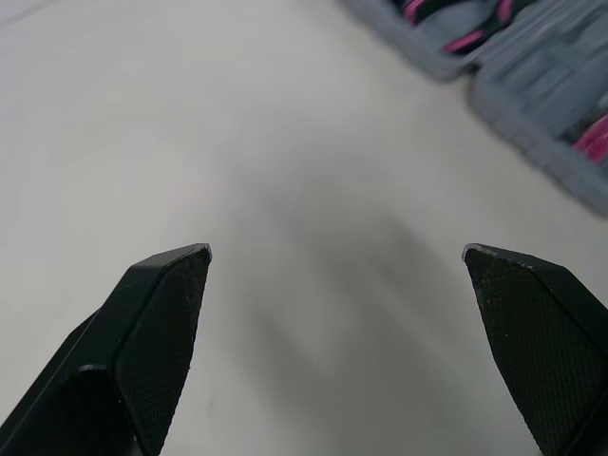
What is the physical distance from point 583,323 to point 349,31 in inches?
9.29

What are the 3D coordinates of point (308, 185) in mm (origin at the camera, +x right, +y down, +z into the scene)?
(2, -22, 203)

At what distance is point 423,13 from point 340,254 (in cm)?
17.5

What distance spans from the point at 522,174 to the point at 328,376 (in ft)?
0.519

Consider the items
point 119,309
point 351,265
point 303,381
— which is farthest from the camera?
point 351,265

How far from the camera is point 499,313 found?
0.277 feet

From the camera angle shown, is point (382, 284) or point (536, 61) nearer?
point (382, 284)

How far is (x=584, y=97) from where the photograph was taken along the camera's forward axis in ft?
0.755

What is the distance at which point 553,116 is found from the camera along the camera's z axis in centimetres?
22.4

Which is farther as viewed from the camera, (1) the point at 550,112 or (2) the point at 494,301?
(1) the point at 550,112

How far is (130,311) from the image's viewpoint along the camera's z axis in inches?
2.44

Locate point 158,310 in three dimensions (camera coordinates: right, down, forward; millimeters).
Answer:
(-26, 15, 67)

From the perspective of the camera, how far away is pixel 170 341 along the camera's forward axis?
0.071 meters

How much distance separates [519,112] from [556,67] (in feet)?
0.179

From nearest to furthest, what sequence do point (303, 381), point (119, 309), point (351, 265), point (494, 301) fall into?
point (119, 309) < point (494, 301) < point (303, 381) < point (351, 265)

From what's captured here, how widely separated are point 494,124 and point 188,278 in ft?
0.685

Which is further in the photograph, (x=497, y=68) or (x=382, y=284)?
(x=497, y=68)

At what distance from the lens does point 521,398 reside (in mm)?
75

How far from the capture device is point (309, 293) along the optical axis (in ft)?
0.582

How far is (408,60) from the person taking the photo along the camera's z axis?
0.239 m

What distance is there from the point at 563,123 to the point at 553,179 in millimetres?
36

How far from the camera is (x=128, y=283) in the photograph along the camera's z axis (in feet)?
0.227

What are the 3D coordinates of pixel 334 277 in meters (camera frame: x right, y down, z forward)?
(0.014, 0.025, 0.182)
